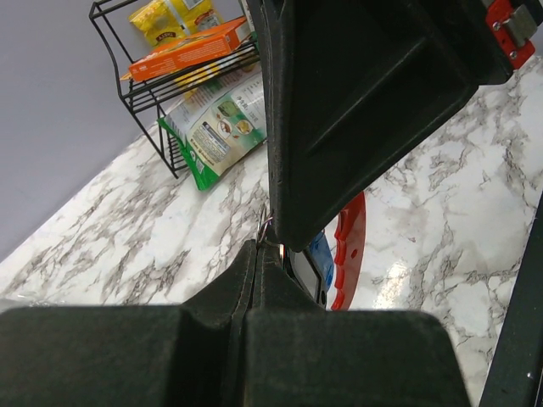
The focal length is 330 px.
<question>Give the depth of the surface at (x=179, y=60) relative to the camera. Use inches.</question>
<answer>18.5 inches</answer>
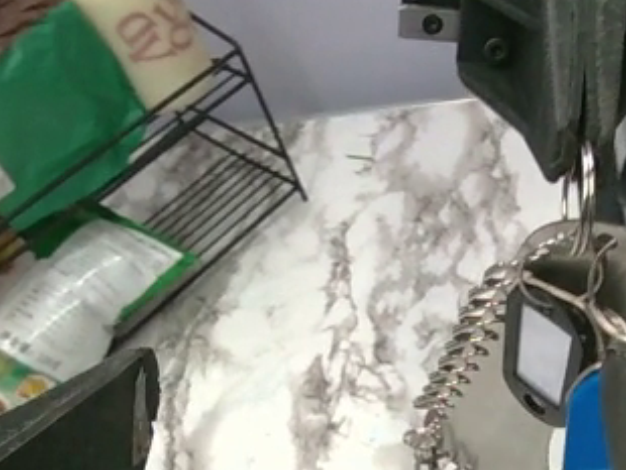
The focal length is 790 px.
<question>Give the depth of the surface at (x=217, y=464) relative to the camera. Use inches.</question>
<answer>22.7 inches</answer>
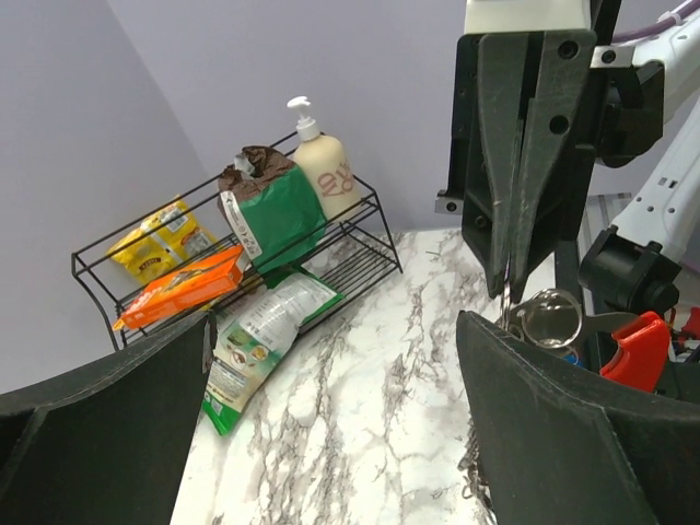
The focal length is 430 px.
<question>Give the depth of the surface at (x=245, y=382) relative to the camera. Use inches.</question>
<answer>24.1 inches</answer>
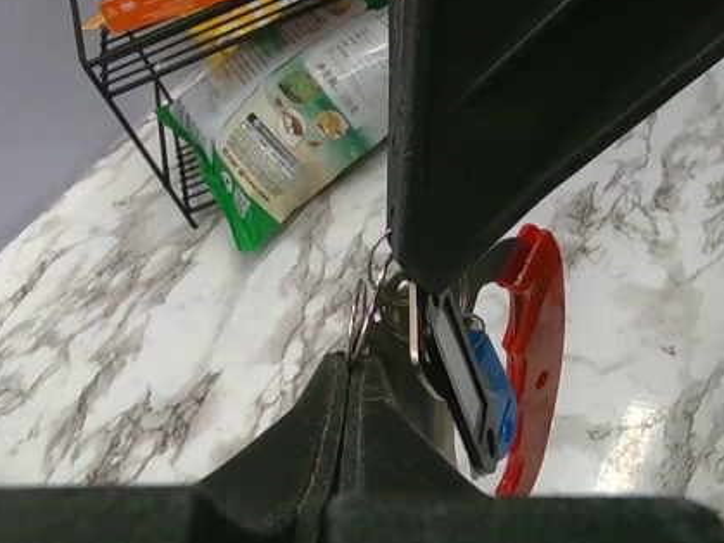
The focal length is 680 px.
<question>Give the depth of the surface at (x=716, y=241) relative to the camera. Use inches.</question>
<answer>17.1 inches</answer>
